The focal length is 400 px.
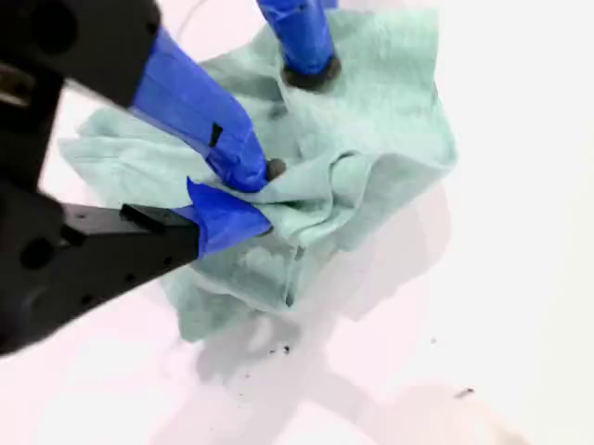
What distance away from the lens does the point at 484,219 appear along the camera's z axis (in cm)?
16.8

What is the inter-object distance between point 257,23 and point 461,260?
189 mm

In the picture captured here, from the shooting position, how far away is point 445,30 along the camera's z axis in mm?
186

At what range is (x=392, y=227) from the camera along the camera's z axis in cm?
18.5

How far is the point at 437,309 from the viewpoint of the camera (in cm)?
17.0

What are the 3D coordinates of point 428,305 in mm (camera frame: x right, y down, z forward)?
(47, 43, 170)

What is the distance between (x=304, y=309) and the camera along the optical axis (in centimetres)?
19.3

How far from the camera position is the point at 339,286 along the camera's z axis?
18.7cm

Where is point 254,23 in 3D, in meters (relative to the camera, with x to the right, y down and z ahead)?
(-0.037, -0.125, 0.241)

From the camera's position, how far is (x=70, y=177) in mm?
287

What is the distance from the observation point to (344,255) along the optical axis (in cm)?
19.1

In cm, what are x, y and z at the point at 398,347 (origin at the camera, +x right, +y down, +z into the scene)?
(3.5, 6.3, 17.2)

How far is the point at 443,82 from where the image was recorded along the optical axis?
183mm
